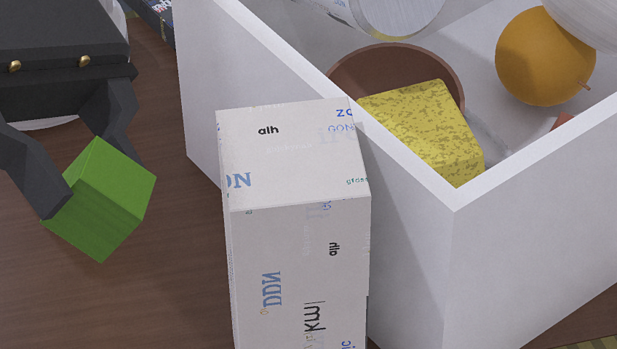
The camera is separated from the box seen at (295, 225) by 73.9 centimeters.
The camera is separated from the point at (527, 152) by 78.2 centimeters.
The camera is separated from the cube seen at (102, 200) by 48.6 centimeters.
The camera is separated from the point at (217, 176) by 99.1 centimeters.
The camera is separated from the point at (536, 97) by 101.2 centimeters.
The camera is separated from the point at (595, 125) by 79.5 centimeters.
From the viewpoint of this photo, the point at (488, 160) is 100.2 centimeters away.
